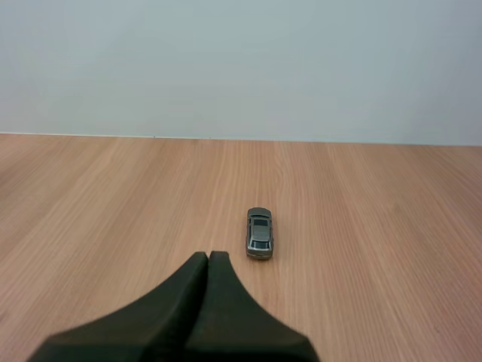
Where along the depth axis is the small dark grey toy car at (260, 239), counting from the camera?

It's roughly 27 cm from the lens.

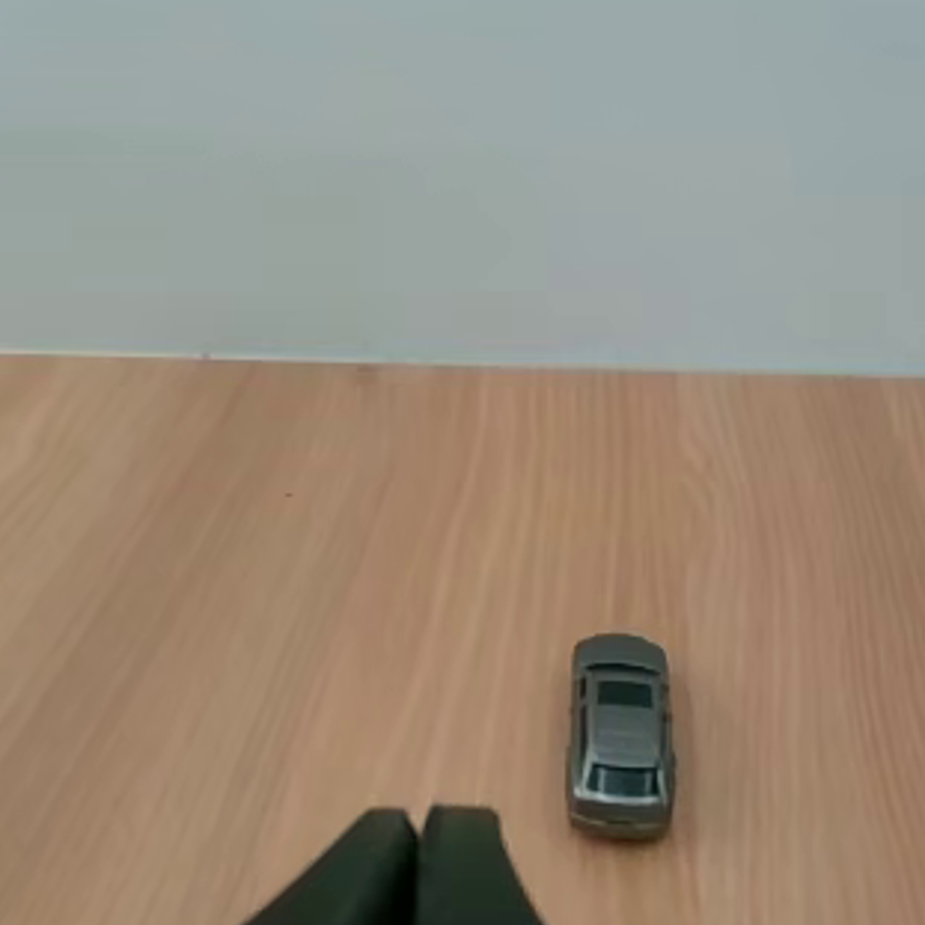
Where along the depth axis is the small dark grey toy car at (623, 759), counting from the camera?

It's roughly 27 cm from the lens.

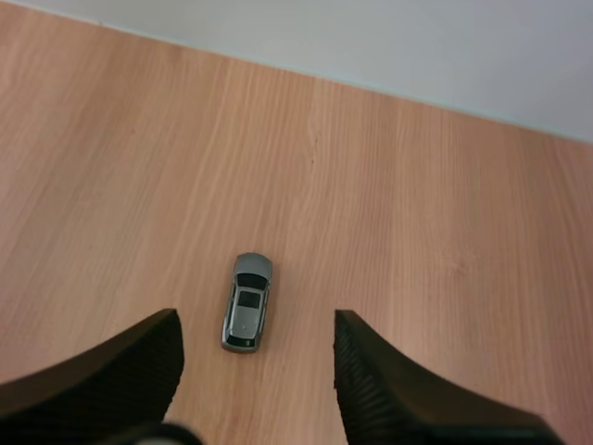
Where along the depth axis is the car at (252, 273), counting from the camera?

It's roughly 24 cm from the lens.

